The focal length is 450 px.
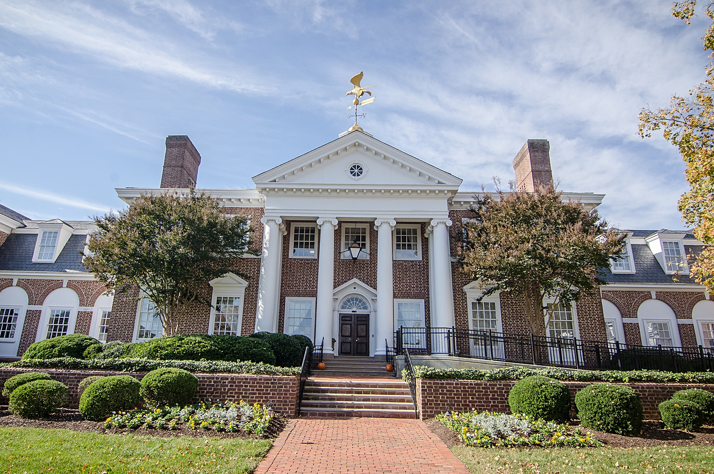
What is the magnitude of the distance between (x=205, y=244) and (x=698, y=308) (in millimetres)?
24059

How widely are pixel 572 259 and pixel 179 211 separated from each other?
1517 cm

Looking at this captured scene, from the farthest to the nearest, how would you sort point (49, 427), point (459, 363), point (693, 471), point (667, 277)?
point (667, 277), point (459, 363), point (49, 427), point (693, 471)

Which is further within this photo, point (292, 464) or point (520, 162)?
point (520, 162)

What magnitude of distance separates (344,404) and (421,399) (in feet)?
7.16

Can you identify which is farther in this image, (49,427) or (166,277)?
(166,277)

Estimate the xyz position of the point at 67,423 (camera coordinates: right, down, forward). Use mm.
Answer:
(-6394, 4103, 9799)

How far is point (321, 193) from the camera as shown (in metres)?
20.9

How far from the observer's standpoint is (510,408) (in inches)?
469

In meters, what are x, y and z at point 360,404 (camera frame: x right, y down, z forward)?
(0.09, 4.73, 12.83)

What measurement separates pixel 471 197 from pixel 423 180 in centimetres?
276

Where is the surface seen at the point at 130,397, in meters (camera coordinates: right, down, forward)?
(-5.36, 3.79, 10.55)

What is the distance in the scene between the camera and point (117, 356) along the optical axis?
1471 centimetres

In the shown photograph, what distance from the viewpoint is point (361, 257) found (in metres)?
21.8

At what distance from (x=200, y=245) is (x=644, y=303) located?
21.7m

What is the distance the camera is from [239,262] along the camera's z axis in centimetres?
2137

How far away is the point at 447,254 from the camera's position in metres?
20.3

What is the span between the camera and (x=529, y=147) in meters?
24.1

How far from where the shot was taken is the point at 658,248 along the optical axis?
24.7m

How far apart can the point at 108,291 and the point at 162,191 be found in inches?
210

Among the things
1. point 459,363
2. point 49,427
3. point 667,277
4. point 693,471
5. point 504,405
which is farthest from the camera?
point 667,277

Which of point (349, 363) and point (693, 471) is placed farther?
point (349, 363)

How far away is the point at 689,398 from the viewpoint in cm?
1175
